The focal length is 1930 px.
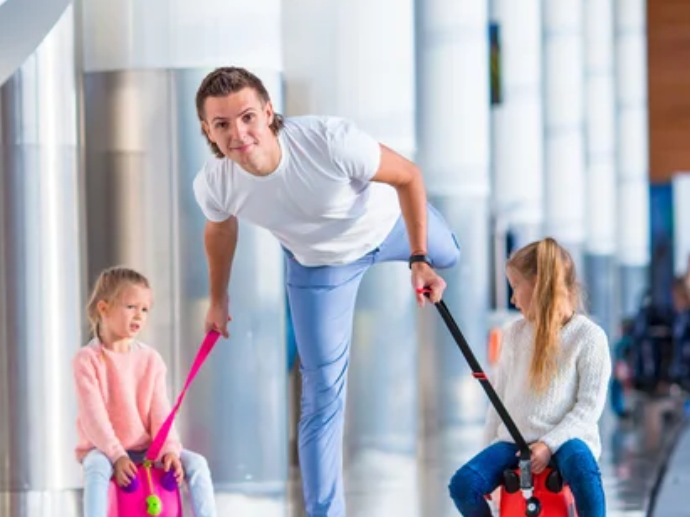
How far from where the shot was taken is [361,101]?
11.7m

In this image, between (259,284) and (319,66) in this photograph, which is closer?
(259,284)

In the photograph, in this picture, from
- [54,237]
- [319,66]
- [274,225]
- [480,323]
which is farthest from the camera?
[480,323]

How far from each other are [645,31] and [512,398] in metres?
27.1

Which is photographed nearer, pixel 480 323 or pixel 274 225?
pixel 274 225

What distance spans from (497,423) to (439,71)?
8.69 meters

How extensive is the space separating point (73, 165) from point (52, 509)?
4.66 ft

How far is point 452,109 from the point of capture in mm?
14577

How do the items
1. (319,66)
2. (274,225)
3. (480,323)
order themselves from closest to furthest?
(274,225), (319,66), (480,323)

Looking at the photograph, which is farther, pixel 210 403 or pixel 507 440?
pixel 210 403

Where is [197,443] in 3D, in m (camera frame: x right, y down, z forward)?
(-0.65, 0.82, 8.45)

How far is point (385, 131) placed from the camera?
1180 centimetres

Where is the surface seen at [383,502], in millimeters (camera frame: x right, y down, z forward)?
(184, 1164, 9166)

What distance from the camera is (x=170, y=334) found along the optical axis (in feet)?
27.5

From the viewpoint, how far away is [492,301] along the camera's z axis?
18.1m

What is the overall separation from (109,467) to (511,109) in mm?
13445

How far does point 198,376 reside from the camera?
27.6 feet

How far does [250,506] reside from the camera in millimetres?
8381

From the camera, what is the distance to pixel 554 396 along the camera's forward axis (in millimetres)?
5968

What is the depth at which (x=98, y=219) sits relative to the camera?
850 centimetres

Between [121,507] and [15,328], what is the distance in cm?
170

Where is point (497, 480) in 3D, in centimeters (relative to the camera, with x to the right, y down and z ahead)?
(47, 69, 596)

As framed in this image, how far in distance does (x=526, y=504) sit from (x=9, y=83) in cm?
316
